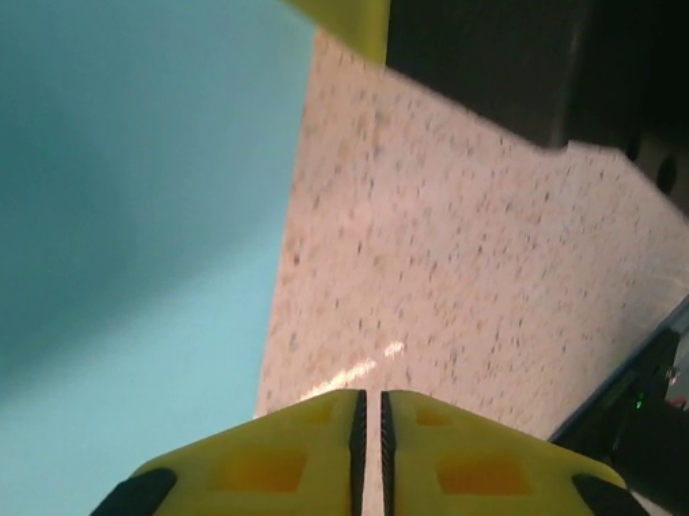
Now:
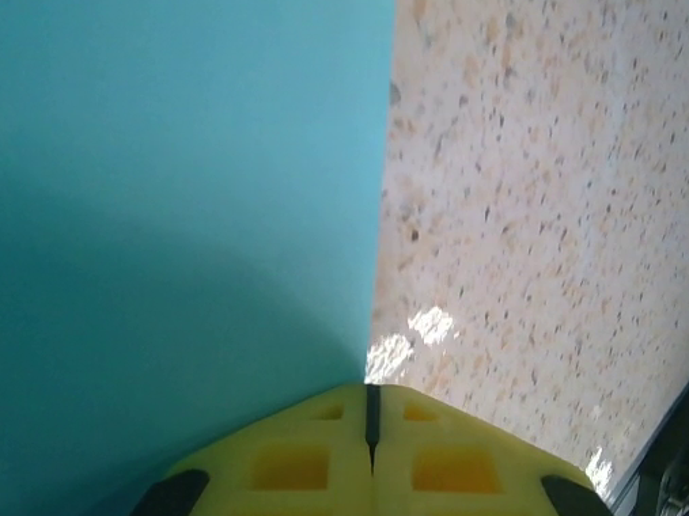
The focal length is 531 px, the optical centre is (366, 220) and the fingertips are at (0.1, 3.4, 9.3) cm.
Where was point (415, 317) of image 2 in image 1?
[296, 318]
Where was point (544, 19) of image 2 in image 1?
[409, 113]
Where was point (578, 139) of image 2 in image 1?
[445, 196]
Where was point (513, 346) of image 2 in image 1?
[386, 349]
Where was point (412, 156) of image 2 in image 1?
[294, 207]
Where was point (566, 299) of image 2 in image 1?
[438, 317]
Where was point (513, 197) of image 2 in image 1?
[383, 237]
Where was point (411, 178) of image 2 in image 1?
[293, 221]
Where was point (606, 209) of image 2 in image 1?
[478, 250]
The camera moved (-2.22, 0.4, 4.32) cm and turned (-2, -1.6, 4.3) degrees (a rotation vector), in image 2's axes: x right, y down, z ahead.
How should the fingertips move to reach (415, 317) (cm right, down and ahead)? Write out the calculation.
Match in image 1: (296, 318)
Lens distortion: small
With the camera's turn undone = (296, 318) rotated by (2, 1.6, -4.3) degrees = (318, 303)
Parallax in x = 318 − 415 = -97 px
Pixels from centre = 318 − 366 = -48 px
Depth = (focal length × move right − pixels from centre × move ahead) / parallax = (531 × (-2.22) − (-48) × 4.32) / (-97) = (-1178.82 − (-207.36)) / (-97) = -971.46 / (-97) = 10.0 cm
Right of the camera = (x − centre x) × depth / focal length = (415 − 366) × 10.0 / 531 = 0.9 cm
Down from the camera = (y − centre y) × depth / focal length = (317 − 220) × 10.0 / 531 = 1.8 cm
Offset = (right, down, depth) − fingertips = (0.9, 1.8, 10.0) − (0.1, 3.4, 9.3) = (0.8, -1.6, 0.7) cm
Is that point where the fingertips would close? maybe
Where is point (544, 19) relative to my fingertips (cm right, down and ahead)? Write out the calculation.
Match in image 1: (409, 113)
Lens distortion: small
With the camera's turn undone = (409, 113) rotated by (2, 1.6, -4.3) degrees = (415, 90)
Parallax in x = 415 − 544 = -129 px
Pixels from centre = 415 − 366 = 49 px
Depth = (focal length × move right − pixels from centre × move ahead) / parallax = (531 × (-2.22) − 49 × 4.32) / (-129) = (-1178.82 − 211.68) / (-129) = -1390.5 / (-129) = 10.8 cm
Right of the camera = (x − centre x) × depth / focal length = (544 − 366) × 10.8 / 531 = 3.6 cm
Down from the camera = (y − centre y) × depth / focal length = (19 − 220) × 10.8 / 531 = -4.1 cm
Offset = (right, down, depth) − fingertips = (3.6, -4.1, 10.8) − (0.1, 3.4, 9.3) = (3.5, -7.5, 1.5) cm
Is that point where the fingertips would close? no
